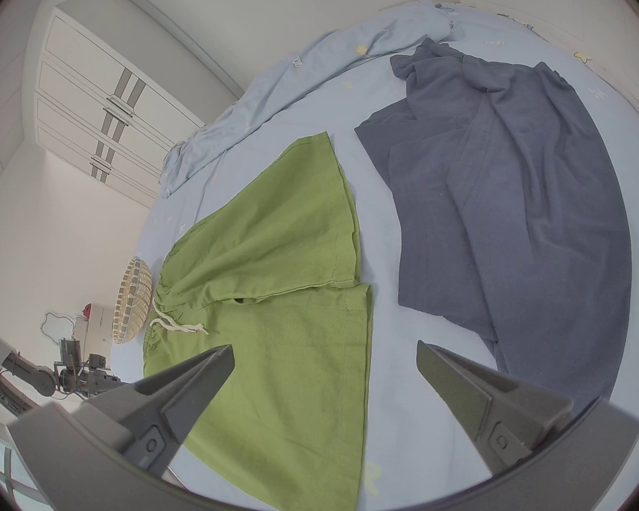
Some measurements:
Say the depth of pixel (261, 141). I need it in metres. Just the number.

0.44

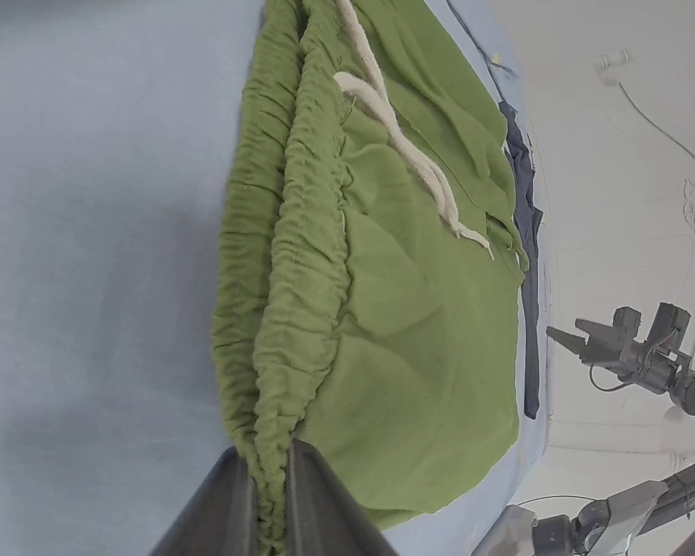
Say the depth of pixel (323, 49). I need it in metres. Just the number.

0.12

